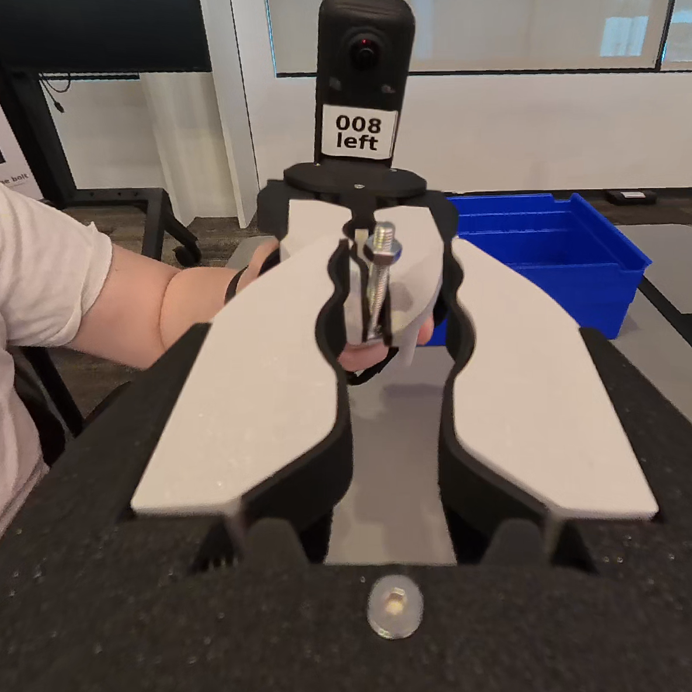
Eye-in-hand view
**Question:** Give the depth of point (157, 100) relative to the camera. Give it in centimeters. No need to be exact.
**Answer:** 239 cm

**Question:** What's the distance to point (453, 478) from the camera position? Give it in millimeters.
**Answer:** 75 mm

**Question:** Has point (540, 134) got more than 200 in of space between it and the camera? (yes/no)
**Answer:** no

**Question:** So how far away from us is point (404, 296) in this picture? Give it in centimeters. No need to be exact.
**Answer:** 15 cm

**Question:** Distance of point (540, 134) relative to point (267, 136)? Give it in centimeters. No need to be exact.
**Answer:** 166 cm

